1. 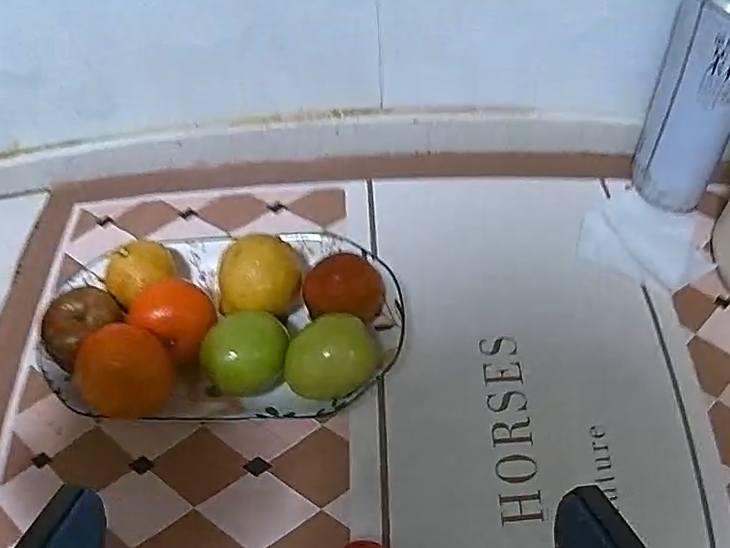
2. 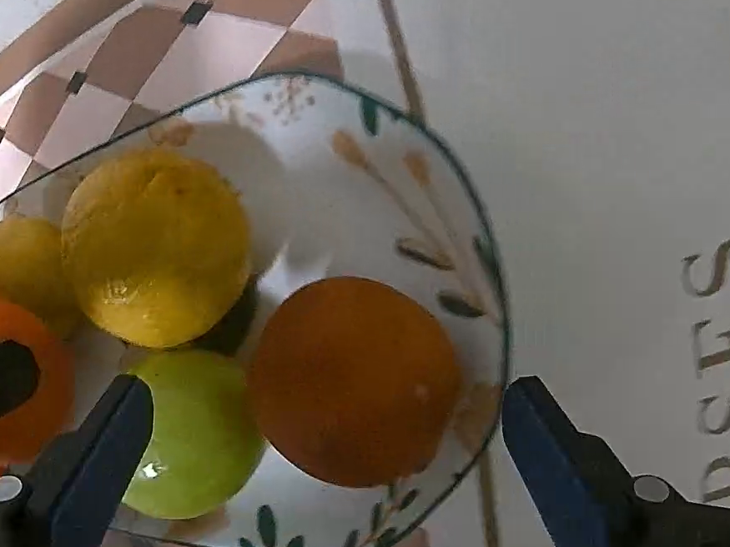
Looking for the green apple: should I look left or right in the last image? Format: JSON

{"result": "left"}

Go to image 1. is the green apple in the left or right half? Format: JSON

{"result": "left"}

